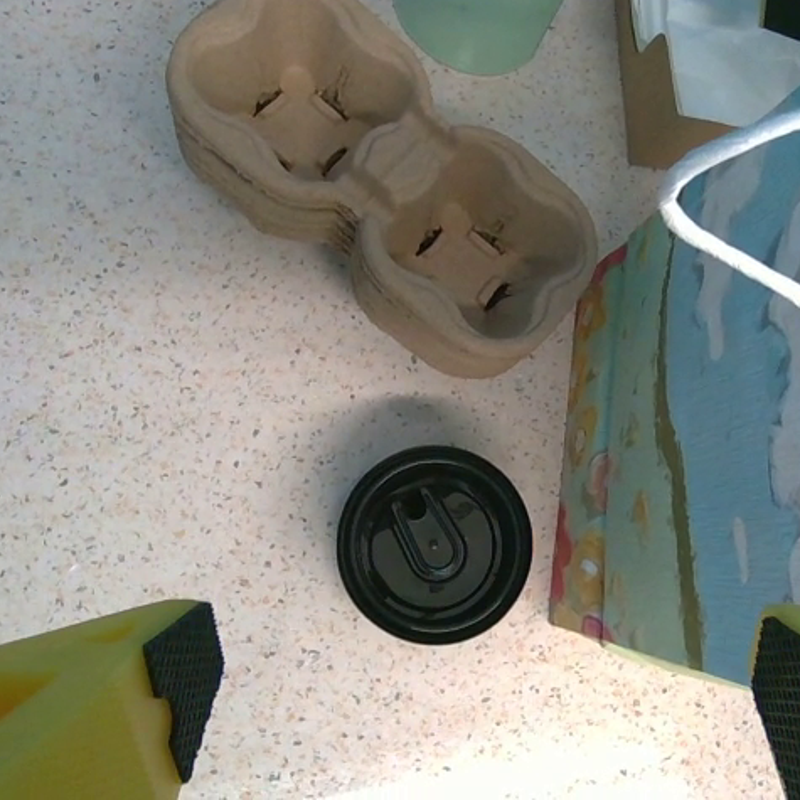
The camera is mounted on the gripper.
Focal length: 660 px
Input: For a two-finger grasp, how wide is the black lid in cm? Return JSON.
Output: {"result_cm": 9.0}
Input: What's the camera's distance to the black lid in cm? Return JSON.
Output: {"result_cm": 31.7}
